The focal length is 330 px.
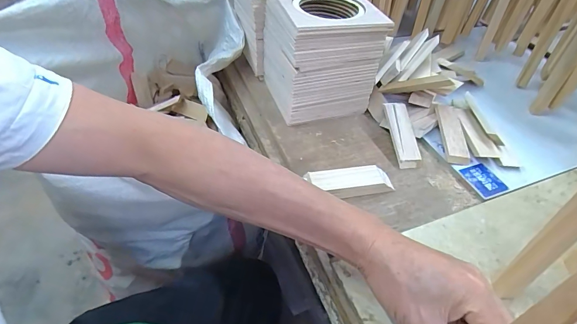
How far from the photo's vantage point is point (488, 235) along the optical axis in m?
0.337

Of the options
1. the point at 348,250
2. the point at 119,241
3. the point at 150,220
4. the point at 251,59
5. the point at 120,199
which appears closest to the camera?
the point at 348,250

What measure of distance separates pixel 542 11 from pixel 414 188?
386 millimetres

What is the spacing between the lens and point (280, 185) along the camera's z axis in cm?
27.6

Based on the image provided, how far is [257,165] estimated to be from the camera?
28.2cm

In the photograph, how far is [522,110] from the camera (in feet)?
1.653

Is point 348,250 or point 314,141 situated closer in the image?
point 348,250

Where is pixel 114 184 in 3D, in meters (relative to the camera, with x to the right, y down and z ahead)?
(-0.205, 0.026, 0.397)

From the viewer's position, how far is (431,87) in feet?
1.432

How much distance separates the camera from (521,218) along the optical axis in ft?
1.149

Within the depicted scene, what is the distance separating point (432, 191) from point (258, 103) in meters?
0.275

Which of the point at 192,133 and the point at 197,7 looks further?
the point at 197,7

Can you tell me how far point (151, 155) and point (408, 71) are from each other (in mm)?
358

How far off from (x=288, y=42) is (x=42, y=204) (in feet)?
3.536

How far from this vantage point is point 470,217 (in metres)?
0.351

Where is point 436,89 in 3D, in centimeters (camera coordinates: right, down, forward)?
(20.2, -9.9, 43.8)

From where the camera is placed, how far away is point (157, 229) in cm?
47.2

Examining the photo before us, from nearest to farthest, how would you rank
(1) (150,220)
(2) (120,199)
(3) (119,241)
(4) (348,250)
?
(4) (348,250) < (2) (120,199) < (1) (150,220) < (3) (119,241)

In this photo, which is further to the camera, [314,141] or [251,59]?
[251,59]

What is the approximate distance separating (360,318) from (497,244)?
0.544 ft

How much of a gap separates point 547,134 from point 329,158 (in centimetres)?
32.0

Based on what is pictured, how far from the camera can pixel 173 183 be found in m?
0.286

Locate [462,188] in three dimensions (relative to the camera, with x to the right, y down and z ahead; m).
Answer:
(0.210, 0.031, 0.391)
